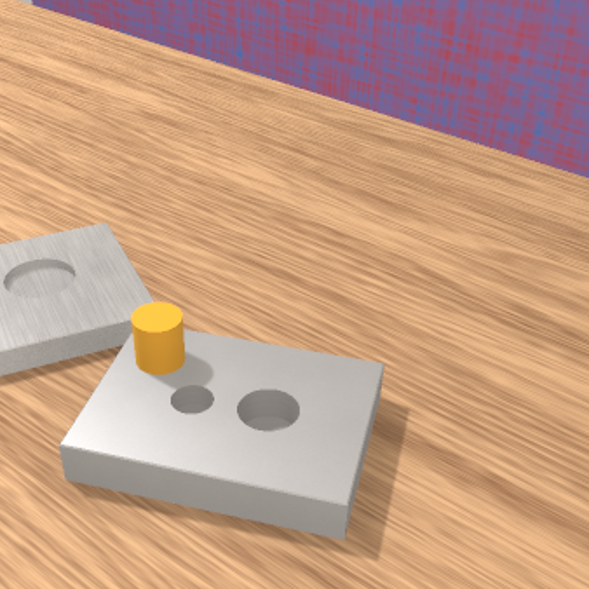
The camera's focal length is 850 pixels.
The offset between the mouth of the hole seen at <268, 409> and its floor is 12 millimeters.
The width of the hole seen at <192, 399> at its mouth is 14 millimeters.
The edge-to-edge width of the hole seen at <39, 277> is 28 millimeters.
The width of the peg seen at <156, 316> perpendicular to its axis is 17 millimeters.
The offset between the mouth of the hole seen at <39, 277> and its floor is 4 millimeters.
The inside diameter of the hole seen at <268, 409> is 20 millimeters.
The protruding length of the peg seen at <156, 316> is 18 millimeters.
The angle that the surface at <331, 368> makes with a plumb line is 90°.
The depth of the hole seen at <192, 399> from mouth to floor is 8 millimeters.
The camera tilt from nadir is 56°.
